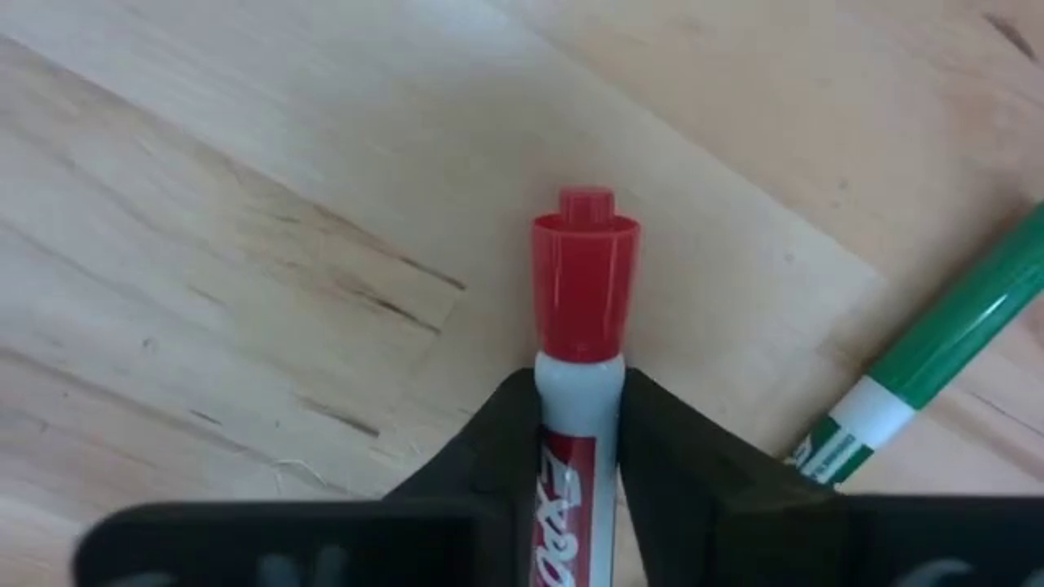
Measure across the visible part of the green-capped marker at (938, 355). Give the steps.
Real span ≈ 1.1 cm
Edges: (910, 327), (957, 375)
Span in the image = √((957 − 910)² + (375 − 327)²) = 67 px
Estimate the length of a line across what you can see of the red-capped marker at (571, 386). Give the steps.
Real span ≈ 1.4 cm
Edges: (537, 386), (622, 386)
Span in the image = 622 − 537 = 85 px
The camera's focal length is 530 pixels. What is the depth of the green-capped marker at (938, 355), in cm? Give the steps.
Distance from the camera = focal length × real span / span in the image = 530 × 1.1 / 67 = 8.7 cm
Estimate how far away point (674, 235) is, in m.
0.09
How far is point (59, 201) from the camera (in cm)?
7.6
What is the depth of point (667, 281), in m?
0.09
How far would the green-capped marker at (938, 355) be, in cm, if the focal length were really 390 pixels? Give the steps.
Distance from the camera = focal length × real span / span in the image = 390 × 1.1 / 67 = 6.4 cm
